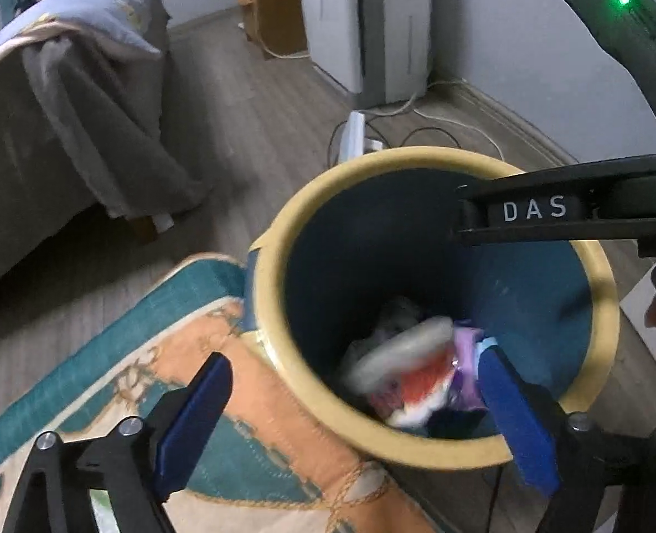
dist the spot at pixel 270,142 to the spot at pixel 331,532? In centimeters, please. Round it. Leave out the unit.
80
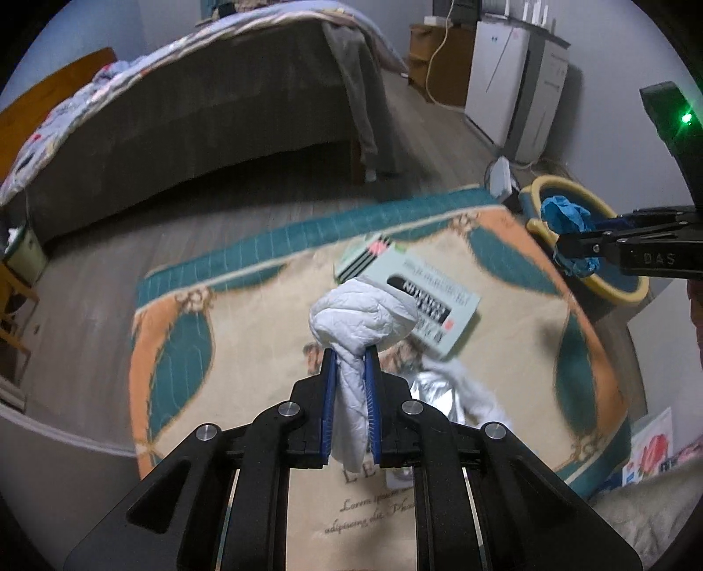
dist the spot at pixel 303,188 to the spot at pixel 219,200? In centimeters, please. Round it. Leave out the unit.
27
